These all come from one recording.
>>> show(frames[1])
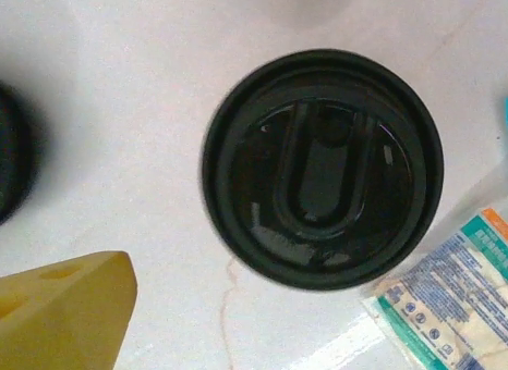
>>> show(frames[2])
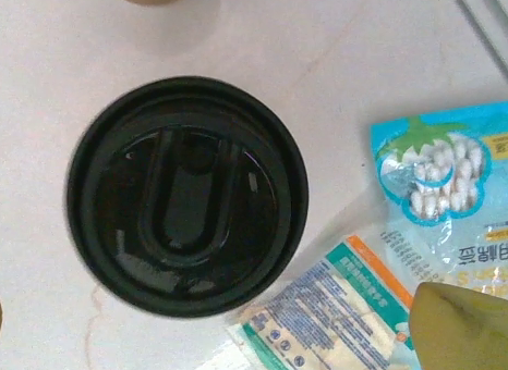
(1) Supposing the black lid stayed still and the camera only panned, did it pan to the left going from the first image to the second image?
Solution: No.
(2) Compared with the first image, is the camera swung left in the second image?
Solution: No.
